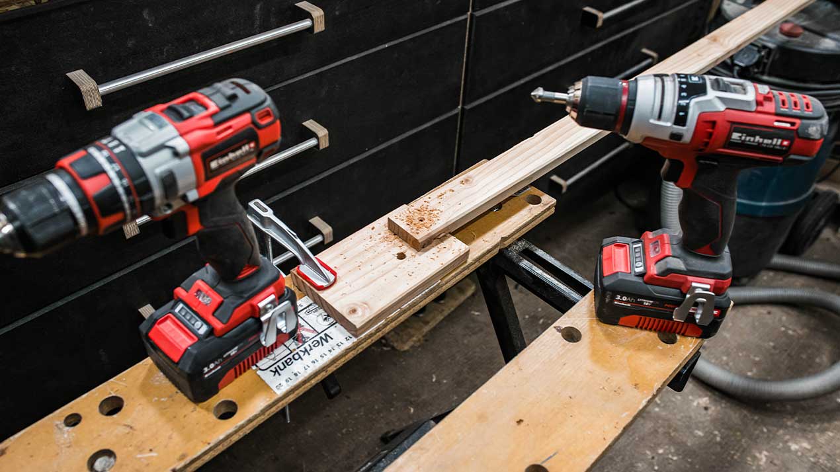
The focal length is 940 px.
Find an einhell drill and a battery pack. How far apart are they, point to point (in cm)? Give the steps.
Einhell drill: at (705, 177), depth ≈ 78.2 cm
Battery pack: at (216, 328), depth ≈ 73.4 cm
Gap across the image ≈ 41.2 cm
Depth gap = 78.2 − 73.4 = 4.8 cm
Total distance = √(gap across the image² + depth gap²) = √(41.2² + 4.8²) = 41.5 cm
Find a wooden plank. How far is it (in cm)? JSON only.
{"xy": [553, 401], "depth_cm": 77.9}
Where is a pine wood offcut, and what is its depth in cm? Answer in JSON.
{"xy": [379, 274], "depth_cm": 83.4}
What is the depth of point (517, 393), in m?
0.783
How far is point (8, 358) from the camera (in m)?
0.874
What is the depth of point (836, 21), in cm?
122.7
